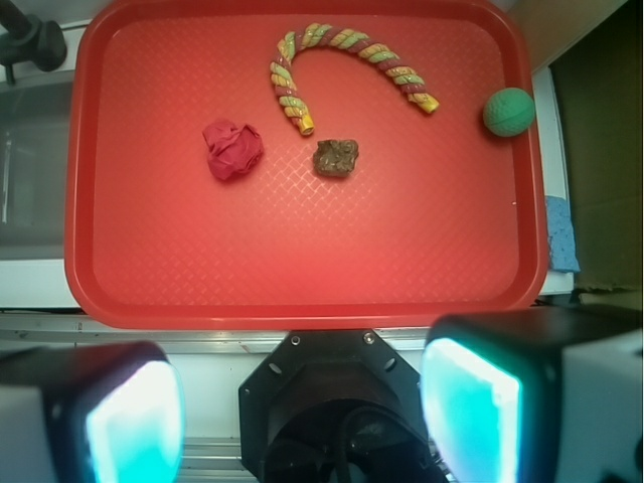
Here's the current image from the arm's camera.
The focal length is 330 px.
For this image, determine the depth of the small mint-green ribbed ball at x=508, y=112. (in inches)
10.3
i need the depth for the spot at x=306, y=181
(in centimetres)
28.8
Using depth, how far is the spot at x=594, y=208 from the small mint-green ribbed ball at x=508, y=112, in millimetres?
118
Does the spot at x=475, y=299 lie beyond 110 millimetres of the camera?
yes
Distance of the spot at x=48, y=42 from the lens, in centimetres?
27.3
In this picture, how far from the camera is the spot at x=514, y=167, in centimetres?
29.2
